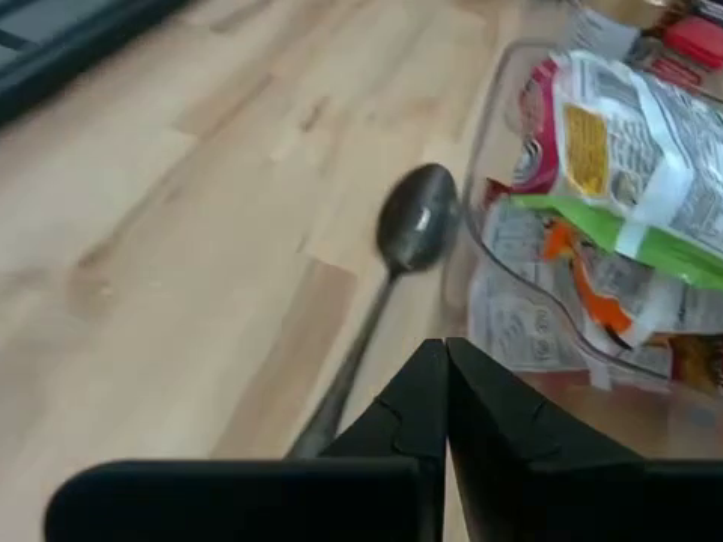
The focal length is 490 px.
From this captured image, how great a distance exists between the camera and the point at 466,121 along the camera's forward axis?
37.5 cm

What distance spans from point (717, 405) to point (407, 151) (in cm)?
23.7

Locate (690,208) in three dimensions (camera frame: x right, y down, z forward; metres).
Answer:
(0.101, -0.019, 0.140)

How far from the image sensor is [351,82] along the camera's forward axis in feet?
1.25

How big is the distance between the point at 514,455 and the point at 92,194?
11.11 inches

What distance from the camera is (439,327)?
25.8 centimetres

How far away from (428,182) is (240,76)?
0.573 ft

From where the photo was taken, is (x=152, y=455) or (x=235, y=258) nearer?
(x=152, y=455)

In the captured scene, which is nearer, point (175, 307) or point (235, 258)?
point (175, 307)

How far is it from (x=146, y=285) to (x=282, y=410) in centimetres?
9.4

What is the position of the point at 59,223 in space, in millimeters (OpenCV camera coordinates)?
(-155, -24, 265)

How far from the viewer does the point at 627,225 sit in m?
0.15

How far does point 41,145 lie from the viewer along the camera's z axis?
29.5 cm

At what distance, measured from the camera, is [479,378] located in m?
0.08

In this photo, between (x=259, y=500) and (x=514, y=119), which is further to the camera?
(x=514, y=119)

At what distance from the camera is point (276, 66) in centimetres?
37.8

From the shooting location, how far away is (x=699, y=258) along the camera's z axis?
0.15m
